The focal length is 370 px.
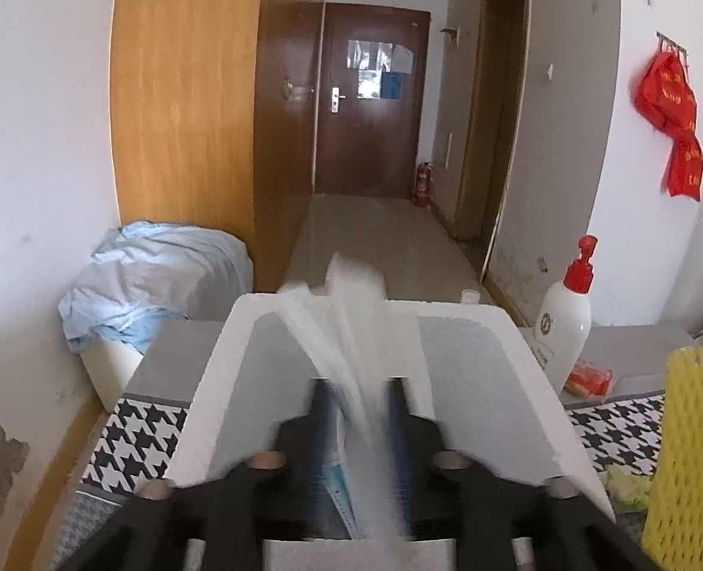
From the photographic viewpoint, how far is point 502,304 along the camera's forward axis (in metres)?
1.956

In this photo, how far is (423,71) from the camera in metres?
3.190

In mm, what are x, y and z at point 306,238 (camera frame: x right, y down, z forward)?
(-333, -346, 2709)

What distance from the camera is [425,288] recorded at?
2173 mm

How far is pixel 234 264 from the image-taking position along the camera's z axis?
123.9 cm

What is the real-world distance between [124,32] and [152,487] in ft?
5.008

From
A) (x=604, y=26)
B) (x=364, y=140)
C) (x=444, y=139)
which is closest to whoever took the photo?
(x=604, y=26)

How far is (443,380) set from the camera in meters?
0.245

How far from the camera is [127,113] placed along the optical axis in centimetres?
108.3

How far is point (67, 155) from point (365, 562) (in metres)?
1.333

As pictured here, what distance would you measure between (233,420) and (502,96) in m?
2.840

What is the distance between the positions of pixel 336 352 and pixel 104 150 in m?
1.446

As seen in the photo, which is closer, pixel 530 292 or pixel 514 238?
pixel 530 292

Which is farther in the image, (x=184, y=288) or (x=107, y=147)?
(x=107, y=147)

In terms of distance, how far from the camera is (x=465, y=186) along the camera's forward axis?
105.53 inches

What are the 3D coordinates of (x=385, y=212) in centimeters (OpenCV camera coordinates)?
(31.7, -68.1, 338.2)

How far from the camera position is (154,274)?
1052mm

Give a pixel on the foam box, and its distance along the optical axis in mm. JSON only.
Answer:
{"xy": [480, 357], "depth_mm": 222}

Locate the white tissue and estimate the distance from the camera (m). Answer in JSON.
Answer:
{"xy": [355, 351], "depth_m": 0.120}
